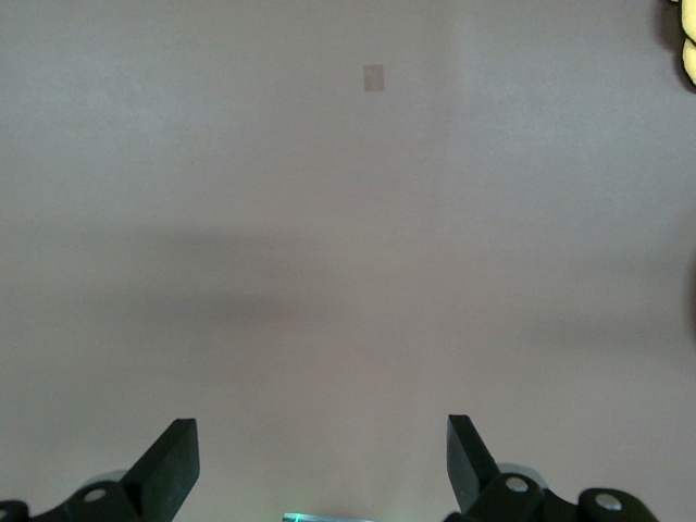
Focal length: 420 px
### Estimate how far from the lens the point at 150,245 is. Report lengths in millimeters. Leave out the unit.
566

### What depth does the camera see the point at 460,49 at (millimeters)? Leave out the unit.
490

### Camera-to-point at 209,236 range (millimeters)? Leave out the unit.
559

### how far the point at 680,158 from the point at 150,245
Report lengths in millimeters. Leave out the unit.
677

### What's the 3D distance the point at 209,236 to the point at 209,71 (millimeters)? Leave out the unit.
205

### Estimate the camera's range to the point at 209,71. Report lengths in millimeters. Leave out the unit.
512

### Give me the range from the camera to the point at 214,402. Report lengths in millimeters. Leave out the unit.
615

